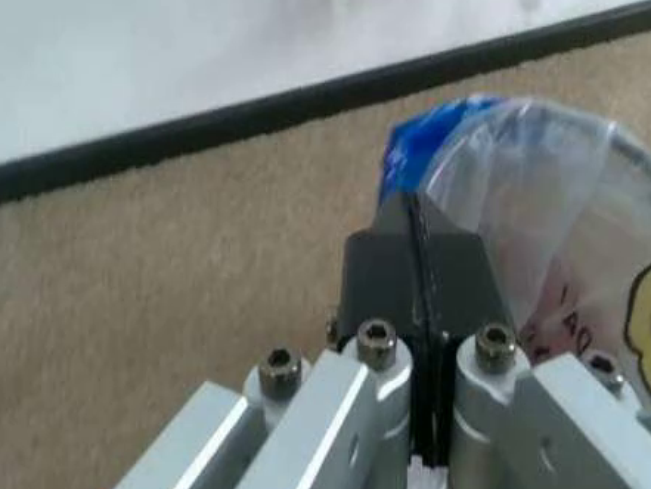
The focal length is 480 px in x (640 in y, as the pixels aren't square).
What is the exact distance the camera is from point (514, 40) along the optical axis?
2.083 ft

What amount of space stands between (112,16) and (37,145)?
0.538 ft

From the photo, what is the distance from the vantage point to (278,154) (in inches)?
24.26

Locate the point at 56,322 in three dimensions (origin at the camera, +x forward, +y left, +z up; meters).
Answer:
(0.540, 0.286, -0.062)

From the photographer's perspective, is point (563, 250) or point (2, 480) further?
point (2, 480)

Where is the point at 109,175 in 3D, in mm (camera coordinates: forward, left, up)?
(590, 254, 62)

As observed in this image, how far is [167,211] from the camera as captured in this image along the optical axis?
585 mm

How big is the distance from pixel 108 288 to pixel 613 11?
732mm

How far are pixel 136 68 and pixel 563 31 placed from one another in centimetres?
56.3

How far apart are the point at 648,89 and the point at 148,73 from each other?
693mm

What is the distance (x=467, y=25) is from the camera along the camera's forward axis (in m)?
0.590

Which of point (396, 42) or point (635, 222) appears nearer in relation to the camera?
point (635, 222)

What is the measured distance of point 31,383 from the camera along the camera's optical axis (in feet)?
1.707

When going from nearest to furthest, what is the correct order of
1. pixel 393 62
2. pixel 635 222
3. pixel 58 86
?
pixel 635 222 < pixel 58 86 < pixel 393 62

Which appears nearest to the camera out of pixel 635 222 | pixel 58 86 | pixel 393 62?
pixel 635 222

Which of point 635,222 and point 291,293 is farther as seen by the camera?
point 291,293

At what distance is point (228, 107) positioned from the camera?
1.886 ft

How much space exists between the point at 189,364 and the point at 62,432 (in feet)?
0.417

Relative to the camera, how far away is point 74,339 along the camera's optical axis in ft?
1.755

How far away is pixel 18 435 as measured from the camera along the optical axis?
504mm

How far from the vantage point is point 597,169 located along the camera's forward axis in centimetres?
33.7

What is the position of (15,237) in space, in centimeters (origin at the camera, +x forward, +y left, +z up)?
(56.8, 34.6, 0.7)

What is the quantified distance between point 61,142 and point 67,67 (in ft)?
0.308
